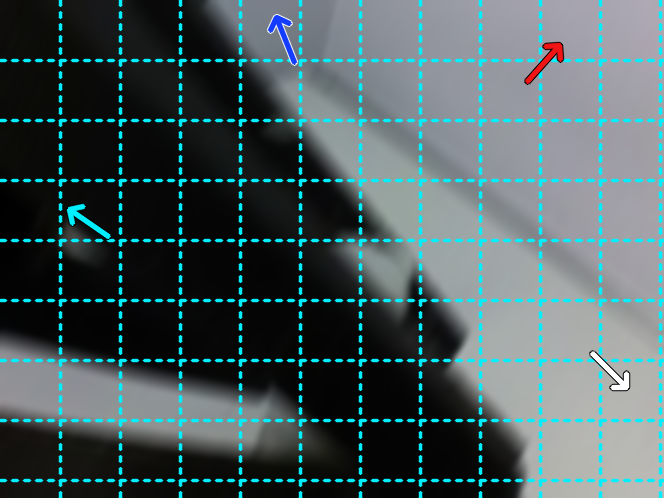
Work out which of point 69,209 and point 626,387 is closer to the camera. Point 69,209
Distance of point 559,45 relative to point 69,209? About 27.6 in
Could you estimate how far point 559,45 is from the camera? About 26.2 in
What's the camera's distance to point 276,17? About 32.4 in
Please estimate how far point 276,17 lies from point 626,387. About 22.9 in
